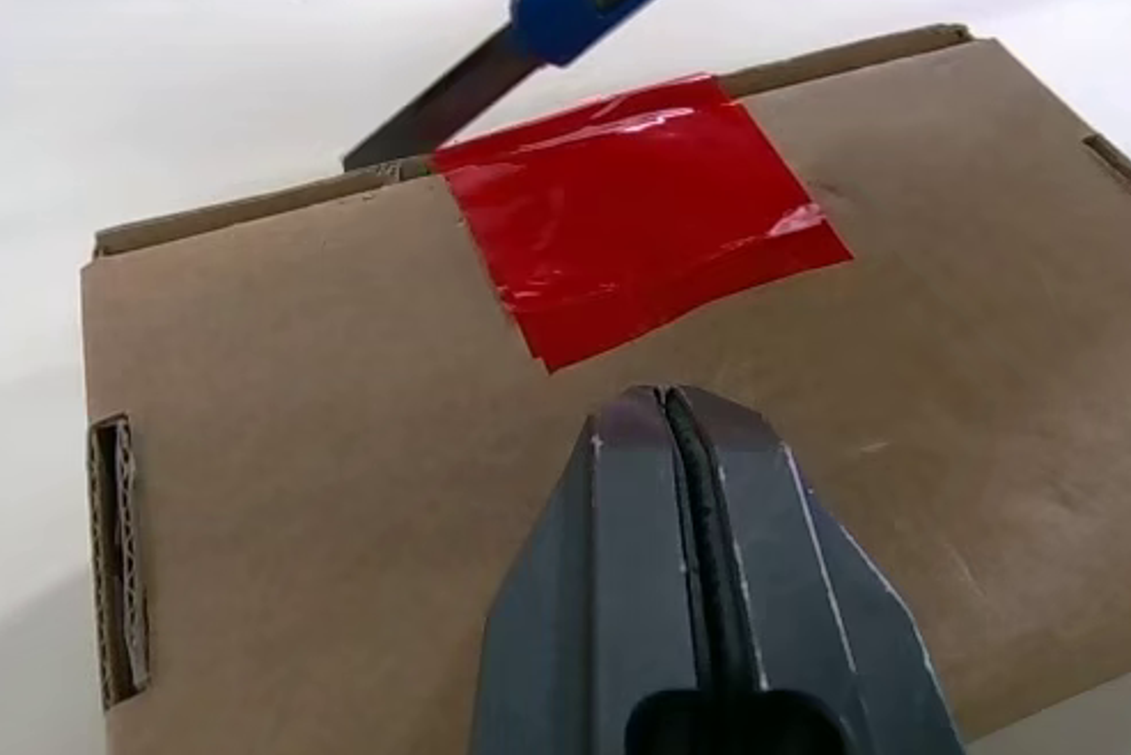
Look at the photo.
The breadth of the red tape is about five centimetres.
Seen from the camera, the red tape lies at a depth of thirteen centimetres.
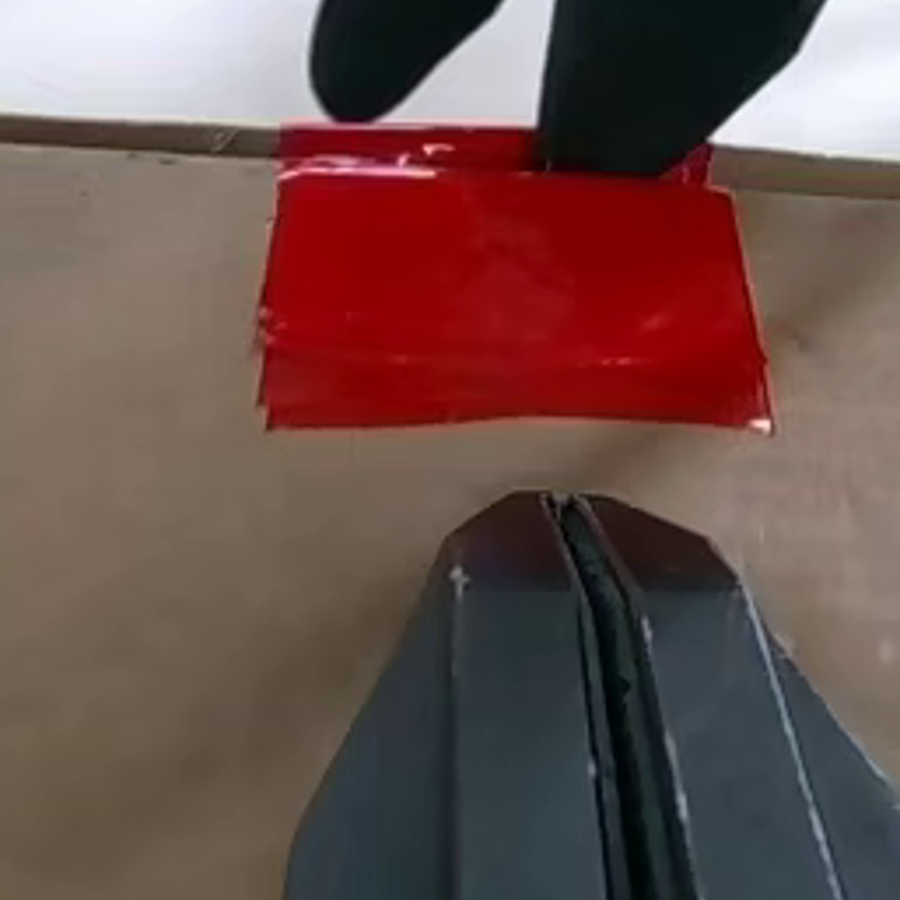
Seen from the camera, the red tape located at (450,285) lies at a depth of thirteen centimetres.
